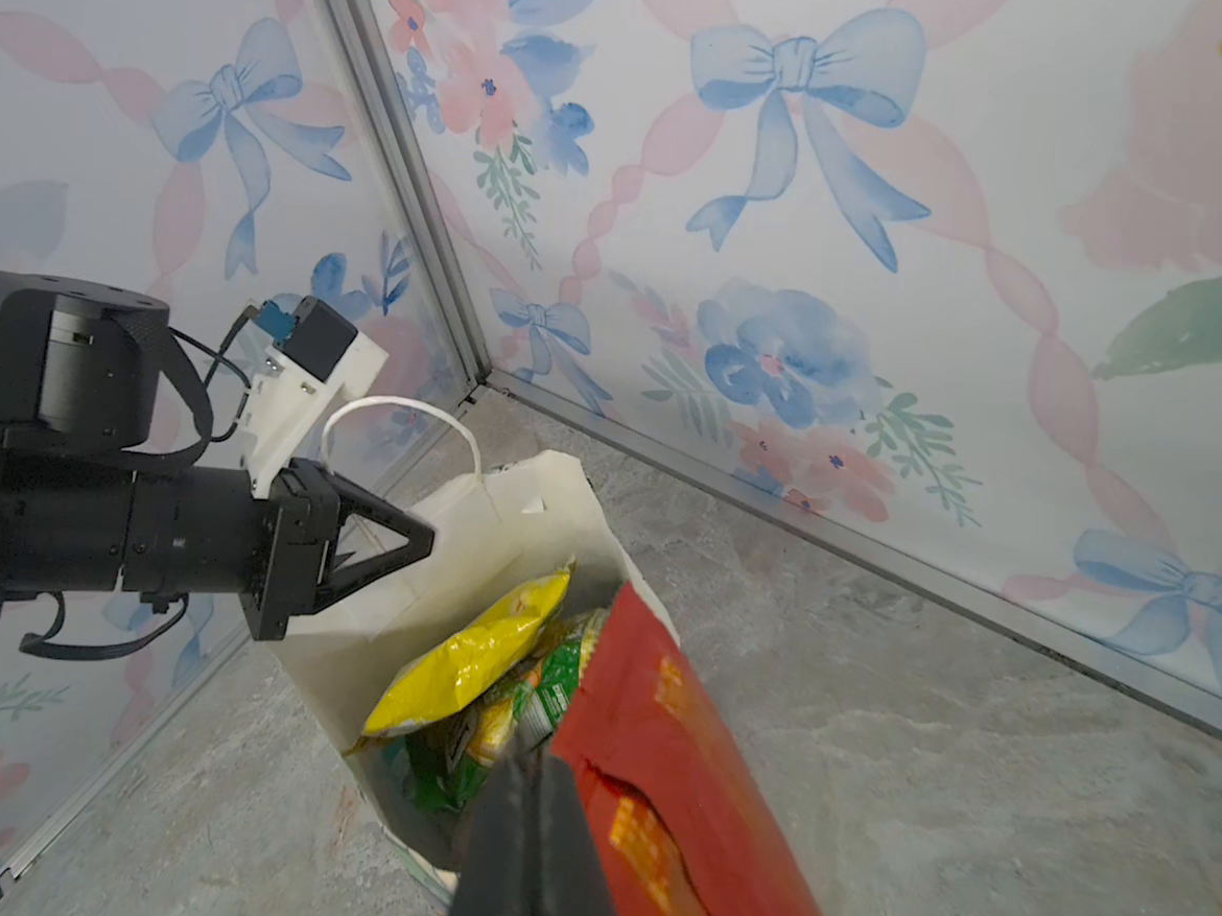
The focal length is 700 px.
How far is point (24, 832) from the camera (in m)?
0.653
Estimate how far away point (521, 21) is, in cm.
54.0
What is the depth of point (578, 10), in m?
0.504
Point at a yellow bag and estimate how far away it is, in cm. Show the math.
Pixel: (451, 675)
Opposite edges: (365, 737), (565, 593)
Size in pixels = √((565 - 365)² + (737 - 593)²) = 246 px
True size ≈ 11.7 cm
Distance from the camera = focal length × true size / size in pixels = 700 × 11.7 / 246 = 33.3 cm
